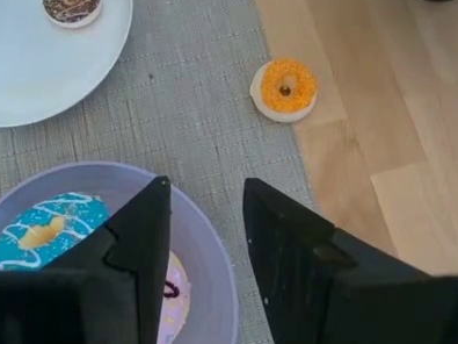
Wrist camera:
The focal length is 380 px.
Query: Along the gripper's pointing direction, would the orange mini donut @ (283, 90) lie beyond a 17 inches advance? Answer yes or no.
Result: No
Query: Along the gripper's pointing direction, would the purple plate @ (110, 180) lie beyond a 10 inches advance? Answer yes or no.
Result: No
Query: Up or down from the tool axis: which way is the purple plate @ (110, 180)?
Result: You'd move down.
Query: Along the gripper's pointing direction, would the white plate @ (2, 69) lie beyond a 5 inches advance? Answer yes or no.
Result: Yes
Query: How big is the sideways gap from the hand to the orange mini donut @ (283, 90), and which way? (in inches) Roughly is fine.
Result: Something like 3 inches right.
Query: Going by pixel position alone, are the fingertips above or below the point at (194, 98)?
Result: In the photo, the fingertips are below the point at (194, 98).
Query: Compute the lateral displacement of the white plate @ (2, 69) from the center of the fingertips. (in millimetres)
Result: Looks like 158 millimetres left.
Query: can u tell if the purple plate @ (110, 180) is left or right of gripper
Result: Should be left.
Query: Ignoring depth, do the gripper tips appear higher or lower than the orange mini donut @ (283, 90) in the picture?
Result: In the picture, the gripper tips appear lower than the orange mini donut @ (283, 90).
